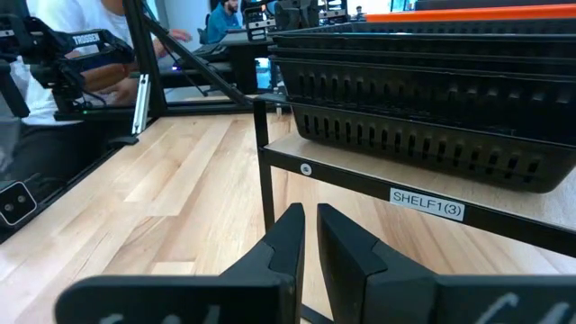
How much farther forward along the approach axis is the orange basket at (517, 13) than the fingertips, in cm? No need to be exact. Approx. 12 centimetres
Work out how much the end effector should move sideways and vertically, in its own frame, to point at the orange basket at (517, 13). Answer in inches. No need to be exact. Right 6 inches / up 3 inches
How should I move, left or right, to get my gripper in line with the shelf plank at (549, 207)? Right
